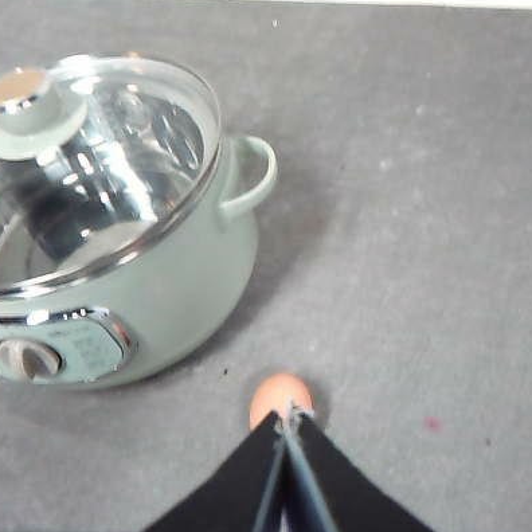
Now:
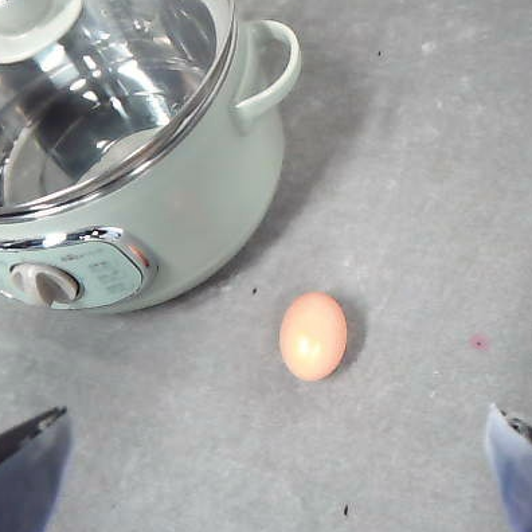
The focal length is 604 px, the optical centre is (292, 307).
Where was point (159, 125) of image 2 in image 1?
[144, 220]
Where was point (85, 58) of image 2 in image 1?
[79, 156]
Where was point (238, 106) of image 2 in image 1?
[221, 207]
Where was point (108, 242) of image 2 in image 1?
[94, 320]
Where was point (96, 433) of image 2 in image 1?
[63, 508]
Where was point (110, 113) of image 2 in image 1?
[98, 206]
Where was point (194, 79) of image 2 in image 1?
[179, 182]
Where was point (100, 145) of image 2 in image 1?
[84, 234]
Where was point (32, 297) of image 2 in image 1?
[17, 371]
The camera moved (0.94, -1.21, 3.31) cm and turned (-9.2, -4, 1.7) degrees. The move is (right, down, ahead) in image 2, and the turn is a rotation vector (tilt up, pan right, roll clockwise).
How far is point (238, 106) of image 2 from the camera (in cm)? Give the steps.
Match in image 1: (221, 207)
Lens distortion: small
With the camera's turn undone = (221, 207) rotated by (9.2, 4, -1.7) degrees = (257, 106)
Parallax in x = 257 - 238 = 19 px
Pixels from centre = 257 - 292 = -35 px
Depth = (focal length × move right - pixels from centre × move ahead) / parallax = (604 × 0.94 - (-35) × 3.31) / 19 = (567.76 - (-115.85)) / 19 = 683.61 / 19 = 36.0 cm
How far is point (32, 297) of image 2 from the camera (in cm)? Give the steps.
Match in image 1: (17, 371)
Lens distortion: small
With the camera's turn undone = (17, 371) rotated by (9.2, 4, -1.7) degrees = (68, 281)
Parallax in x = 68 - 32 = 36 px
Pixels from centre = 68 - 292 = -224 px
Depth = (focal length × move right - pixels from centre × move ahead) / parallax = (604 × 0.94 - (-224) × 3.31) / 36 = (567.76 - (-741.44)) / 36 = 1309.2 / 36 = 36.4 cm
